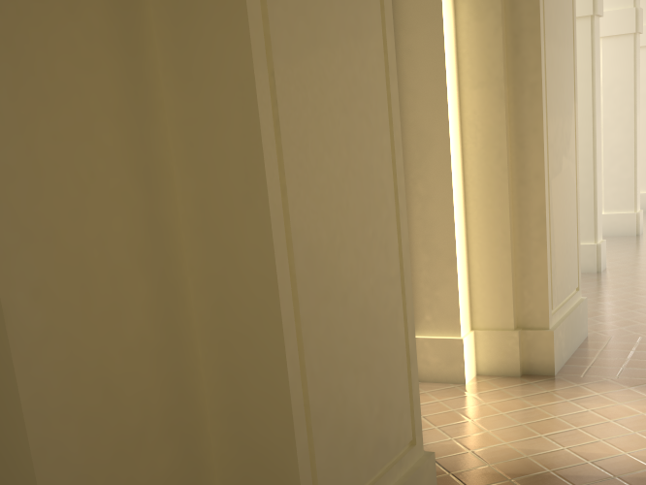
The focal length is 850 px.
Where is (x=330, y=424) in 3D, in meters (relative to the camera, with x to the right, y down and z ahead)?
(0.03, 0.84, 3.88)

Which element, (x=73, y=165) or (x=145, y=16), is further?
(x=145, y=16)

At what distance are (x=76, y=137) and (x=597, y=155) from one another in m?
10.4

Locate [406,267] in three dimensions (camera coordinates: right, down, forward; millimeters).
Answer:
(465, 138, 4713)

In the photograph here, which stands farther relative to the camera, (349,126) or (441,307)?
(441,307)

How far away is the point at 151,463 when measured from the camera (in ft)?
11.4

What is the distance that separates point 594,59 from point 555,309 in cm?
548

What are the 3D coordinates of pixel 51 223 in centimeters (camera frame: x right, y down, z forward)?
(-95, -6, 307)

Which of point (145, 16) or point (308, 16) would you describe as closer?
point (145, 16)

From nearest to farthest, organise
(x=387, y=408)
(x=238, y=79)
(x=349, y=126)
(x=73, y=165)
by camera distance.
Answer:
(x=73, y=165)
(x=238, y=79)
(x=349, y=126)
(x=387, y=408)

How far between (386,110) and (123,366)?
78.2 inches

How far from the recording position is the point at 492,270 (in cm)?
767

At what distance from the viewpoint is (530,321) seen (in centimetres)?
767

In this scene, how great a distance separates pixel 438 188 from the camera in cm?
748

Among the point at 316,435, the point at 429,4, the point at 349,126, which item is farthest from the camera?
the point at 429,4

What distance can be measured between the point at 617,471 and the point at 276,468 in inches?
108

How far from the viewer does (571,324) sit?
8.18 metres

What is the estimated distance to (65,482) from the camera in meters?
3.05

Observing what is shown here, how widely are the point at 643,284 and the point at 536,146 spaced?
4735mm

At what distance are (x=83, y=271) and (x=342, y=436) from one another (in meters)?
1.50

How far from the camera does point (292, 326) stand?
3613 millimetres

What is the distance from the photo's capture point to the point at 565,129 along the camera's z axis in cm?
809

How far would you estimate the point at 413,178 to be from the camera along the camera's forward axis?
24.9 ft
